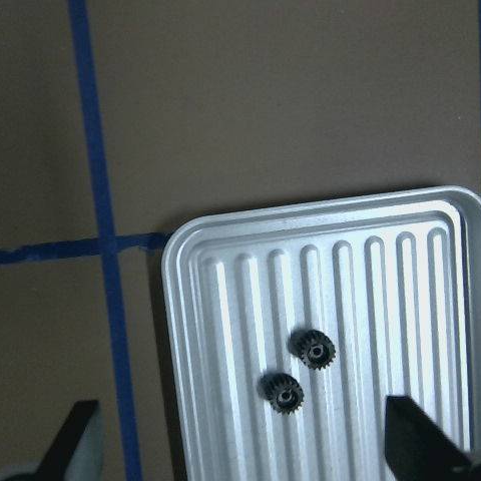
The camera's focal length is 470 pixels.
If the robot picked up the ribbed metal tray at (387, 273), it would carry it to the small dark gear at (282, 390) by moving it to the left in the frame.
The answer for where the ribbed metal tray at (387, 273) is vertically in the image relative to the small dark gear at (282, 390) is up.
